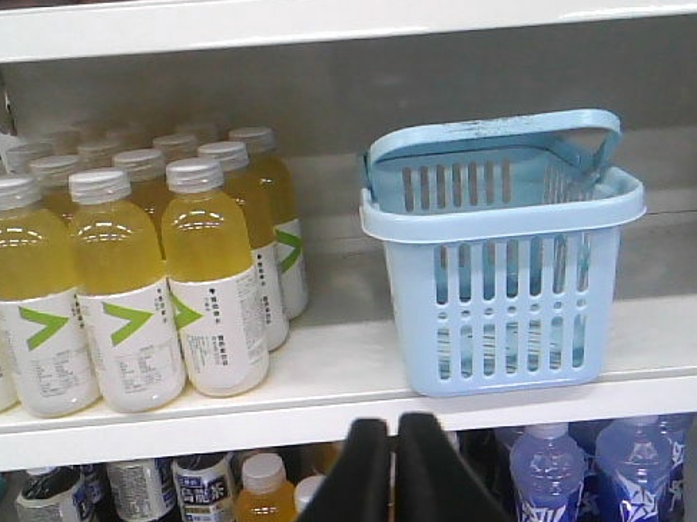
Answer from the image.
In this frame, does nudging the gripper right put more distance between it and the basket located at (497,216)? Answer: No
Is your hand currently to the left of the light blue loop handle? Answer: Yes
As seen in the frame, should the basket located at (497,216) be carried up or down to reach the light blue loop handle? Answer: Up
